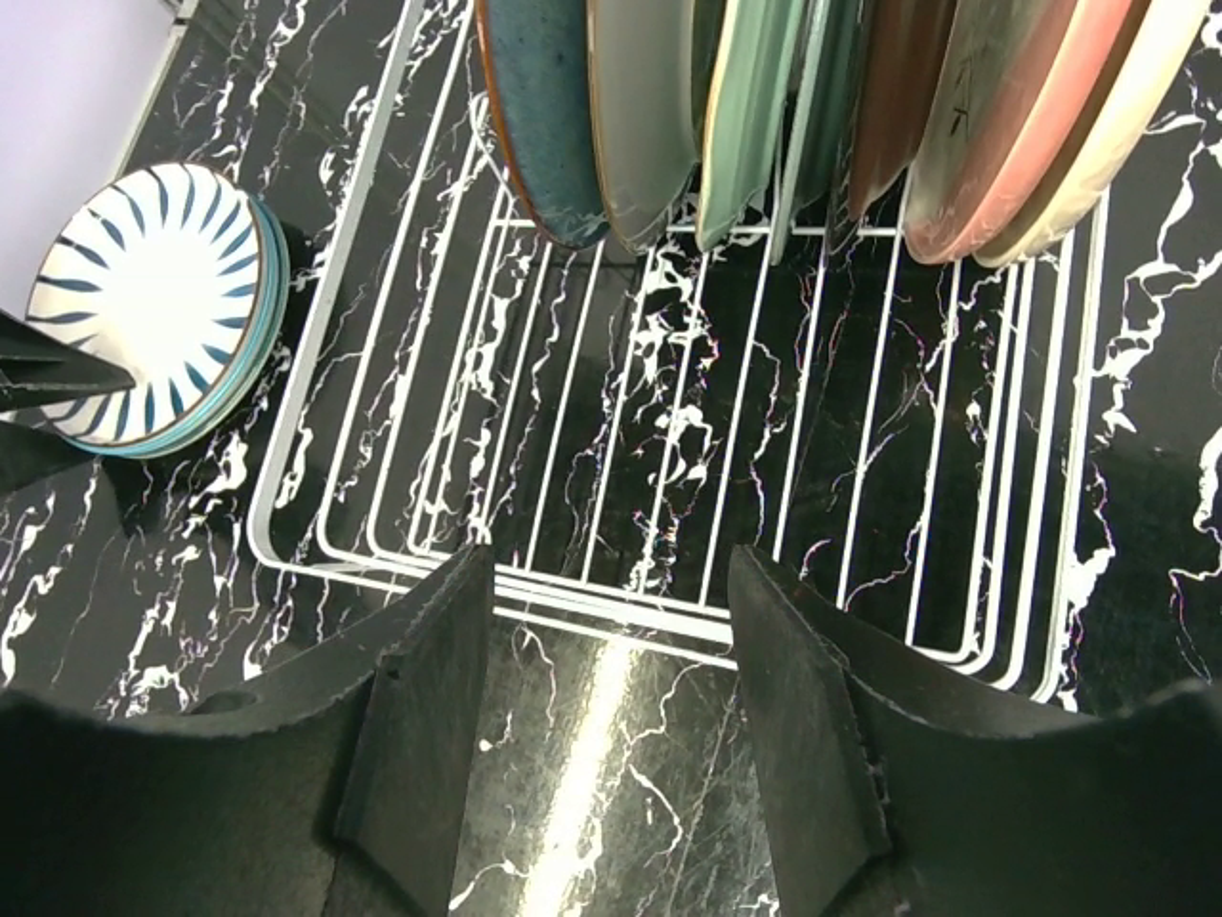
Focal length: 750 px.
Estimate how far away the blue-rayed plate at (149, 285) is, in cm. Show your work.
Actual span ≈ 20.2 cm
Edges: (85, 448), (221, 176)
Apparent span = √((221 - 85)² + (448 - 176)²) = 304 px
Distance from the camera = focal length × actual span / apparent span = 750 × 20.2 / 304 = 49.8 cm
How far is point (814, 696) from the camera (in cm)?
8.8
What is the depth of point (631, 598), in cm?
37.3
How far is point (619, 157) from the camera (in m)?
0.269
